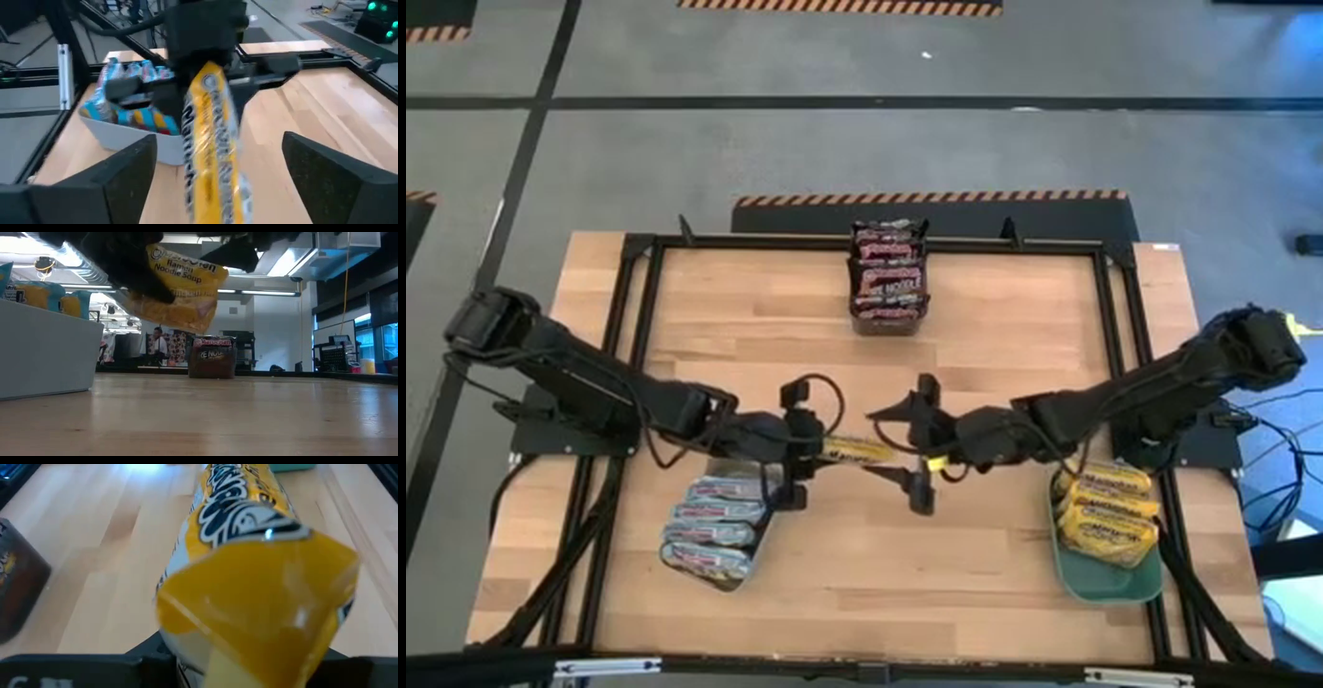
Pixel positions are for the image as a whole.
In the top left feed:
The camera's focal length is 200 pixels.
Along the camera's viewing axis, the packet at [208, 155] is 12 cm out.
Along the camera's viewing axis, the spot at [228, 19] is 14 cm out.
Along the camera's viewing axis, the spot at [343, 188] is 7 cm out.
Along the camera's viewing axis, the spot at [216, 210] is 11 cm out.
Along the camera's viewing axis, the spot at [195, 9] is 14 cm out.
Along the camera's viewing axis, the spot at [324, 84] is 50 cm out.
